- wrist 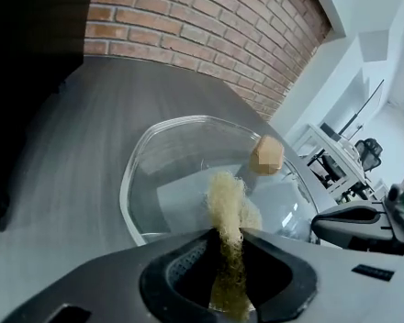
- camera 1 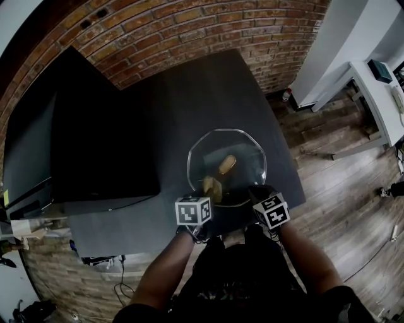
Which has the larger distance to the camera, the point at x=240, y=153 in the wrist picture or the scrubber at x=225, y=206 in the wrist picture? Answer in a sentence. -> Ranking the point at x=240, y=153 in the wrist picture and the scrubber at x=225, y=206 in the wrist picture by depth, the farther comes out as the point at x=240, y=153 in the wrist picture.
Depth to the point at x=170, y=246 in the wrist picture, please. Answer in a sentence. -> The point at x=170, y=246 in the wrist picture is at a depth of 0.070 m.
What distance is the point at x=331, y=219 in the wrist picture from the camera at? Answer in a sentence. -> The point at x=331, y=219 in the wrist picture has a depth from the camera of 0.123 m.
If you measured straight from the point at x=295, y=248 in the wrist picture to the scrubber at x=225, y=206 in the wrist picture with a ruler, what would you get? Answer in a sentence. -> As the crow flies, the point at x=295, y=248 in the wrist picture to the scrubber at x=225, y=206 in the wrist picture is 0.047 m.
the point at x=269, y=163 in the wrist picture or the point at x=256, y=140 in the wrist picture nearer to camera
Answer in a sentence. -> Depth-wise, of the point at x=269, y=163 in the wrist picture and the point at x=256, y=140 in the wrist picture, the nearer is the point at x=269, y=163 in the wrist picture.
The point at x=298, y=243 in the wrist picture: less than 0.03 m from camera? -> nope
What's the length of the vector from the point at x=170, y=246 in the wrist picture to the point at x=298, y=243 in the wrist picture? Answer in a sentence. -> The distance of the point at x=170, y=246 in the wrist picture from the point at x=298, y=243 in the wrist picture is about 0.070 m.
